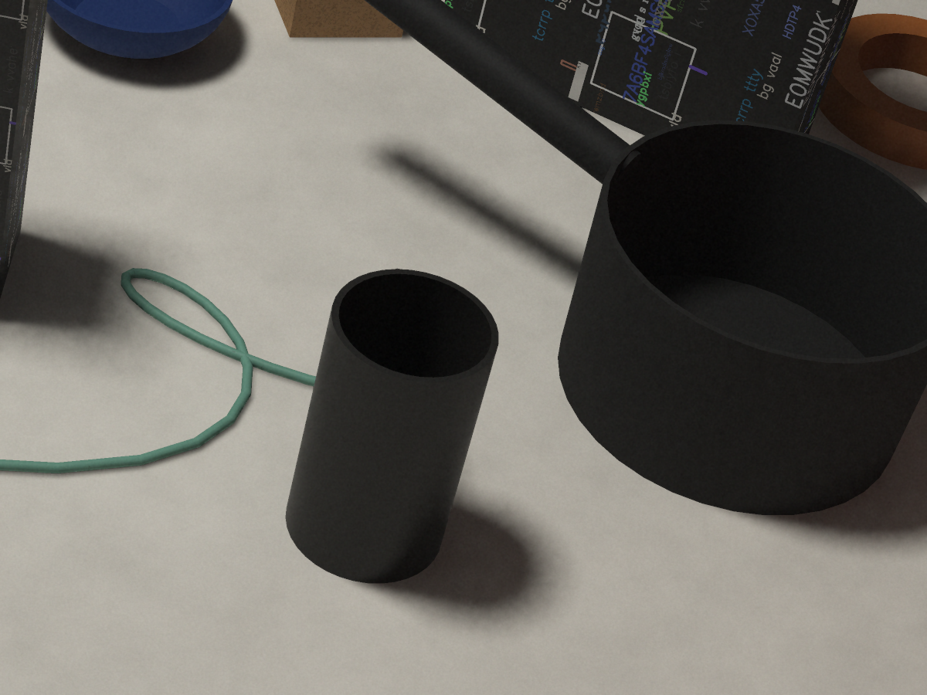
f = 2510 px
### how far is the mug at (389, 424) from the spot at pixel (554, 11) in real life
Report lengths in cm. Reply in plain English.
39.4 centimeters or so.

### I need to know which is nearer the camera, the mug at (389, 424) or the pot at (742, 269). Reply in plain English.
The mug, by the look of it.

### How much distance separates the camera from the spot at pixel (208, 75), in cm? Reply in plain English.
129.0 centimeters.

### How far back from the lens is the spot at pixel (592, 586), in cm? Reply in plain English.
106.9 centimeters.

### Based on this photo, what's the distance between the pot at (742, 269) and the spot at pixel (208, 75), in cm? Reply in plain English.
Close to 29.2 centimeters.

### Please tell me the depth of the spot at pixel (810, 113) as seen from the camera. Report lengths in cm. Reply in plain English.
The spot at pixel (810, 113) sits about 132.0 centimeters away.

